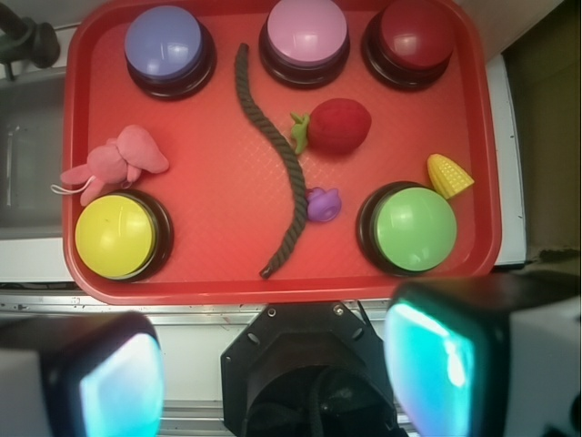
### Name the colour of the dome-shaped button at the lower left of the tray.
Yellow

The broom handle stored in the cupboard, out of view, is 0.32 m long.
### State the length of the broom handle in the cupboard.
0.32 m

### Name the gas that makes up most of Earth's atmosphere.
Nitrogen

### From where this photo was taken, how far away is pixel (x=19, y=141)?
28.6 centimeters.

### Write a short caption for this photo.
Toys and push buttons on a tray

### At what distance from the camera does the red tray near (x=218, y=182) appear?
28.5 centimeters.

### Estimate how far from the lens the red button near (x=416, y=35) is.
25.6 centimeters.

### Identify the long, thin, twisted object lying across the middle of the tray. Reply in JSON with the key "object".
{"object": "rope"}

